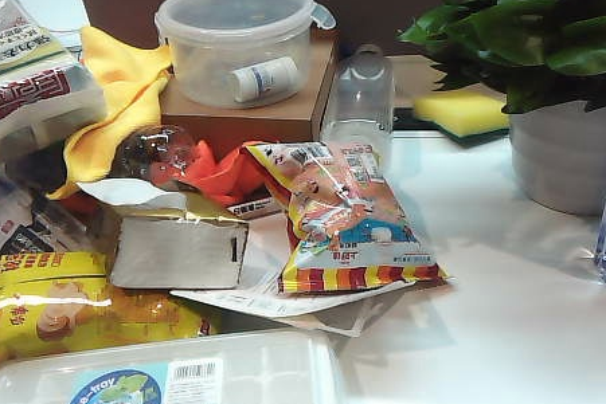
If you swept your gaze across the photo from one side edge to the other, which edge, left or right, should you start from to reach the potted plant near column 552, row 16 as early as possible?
right

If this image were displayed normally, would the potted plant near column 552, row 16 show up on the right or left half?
right

